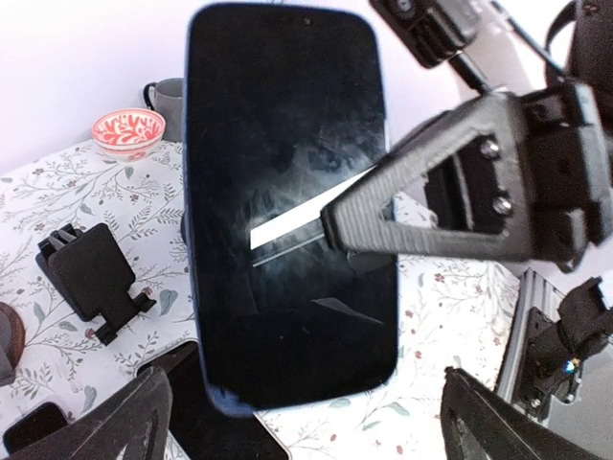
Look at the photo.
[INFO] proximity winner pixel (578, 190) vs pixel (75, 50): pixel (578, 190)
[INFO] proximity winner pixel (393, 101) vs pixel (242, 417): pixel (242, 417)
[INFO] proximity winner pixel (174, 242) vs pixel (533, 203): pixel (533, 203)
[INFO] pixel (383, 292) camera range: 10.8 cm
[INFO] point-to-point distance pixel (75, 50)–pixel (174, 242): 34.8 cm
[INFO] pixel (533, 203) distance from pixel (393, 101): 53.2 cm
